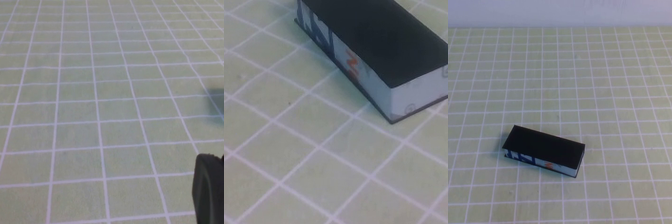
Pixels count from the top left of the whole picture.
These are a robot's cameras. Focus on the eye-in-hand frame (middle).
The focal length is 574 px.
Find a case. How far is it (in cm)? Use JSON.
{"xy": [375, 39], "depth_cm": 44.8}
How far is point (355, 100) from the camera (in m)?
0.447
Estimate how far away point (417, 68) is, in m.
0.420
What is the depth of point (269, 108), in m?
0.441
